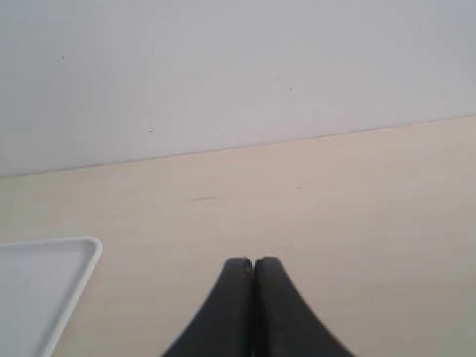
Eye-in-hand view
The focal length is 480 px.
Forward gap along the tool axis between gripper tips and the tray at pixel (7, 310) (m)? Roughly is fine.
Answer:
0.27 meters
